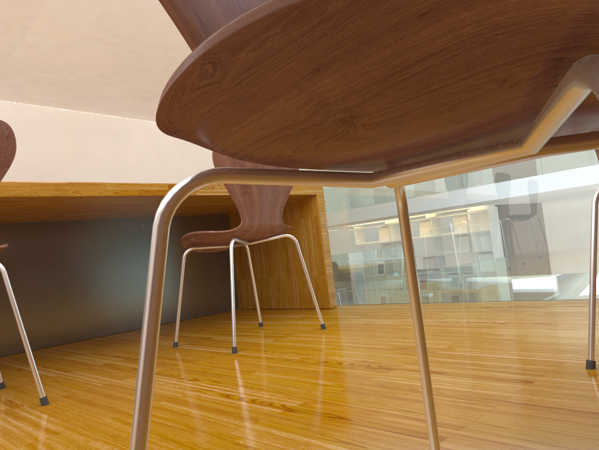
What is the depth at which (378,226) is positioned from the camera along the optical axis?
8.03ft

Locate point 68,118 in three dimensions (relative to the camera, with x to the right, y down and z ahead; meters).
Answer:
(-3.58, -1.65, 8.04)

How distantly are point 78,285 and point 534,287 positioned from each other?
1.97 meters

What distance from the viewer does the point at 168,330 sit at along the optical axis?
7.93 ft

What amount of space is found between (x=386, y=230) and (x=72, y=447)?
175cm

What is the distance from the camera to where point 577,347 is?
3.93 feet

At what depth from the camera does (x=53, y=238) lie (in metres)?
2.35

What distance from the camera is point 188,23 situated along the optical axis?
1.32ft

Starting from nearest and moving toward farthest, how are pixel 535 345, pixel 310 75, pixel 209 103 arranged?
1. pixel 310 75
2. pixel 209 103
3. pixel 535 345

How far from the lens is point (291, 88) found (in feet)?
0.82

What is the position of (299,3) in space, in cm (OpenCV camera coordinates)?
(0, -9, 21)

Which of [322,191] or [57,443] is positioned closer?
[57,443]

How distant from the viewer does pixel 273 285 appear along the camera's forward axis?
9.17ft

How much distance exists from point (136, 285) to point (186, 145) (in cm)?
720

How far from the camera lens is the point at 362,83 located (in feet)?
0.78

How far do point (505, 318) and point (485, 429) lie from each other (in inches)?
39.5

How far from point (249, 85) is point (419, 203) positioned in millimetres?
2123

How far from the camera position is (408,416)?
863mm

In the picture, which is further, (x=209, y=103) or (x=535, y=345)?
(x=535, y=345)

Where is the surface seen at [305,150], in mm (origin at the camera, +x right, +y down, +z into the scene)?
(4, -46, 326)

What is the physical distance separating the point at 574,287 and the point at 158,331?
6.25 feet

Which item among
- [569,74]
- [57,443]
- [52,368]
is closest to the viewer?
[569,74]

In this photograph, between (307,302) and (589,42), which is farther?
(307,302)
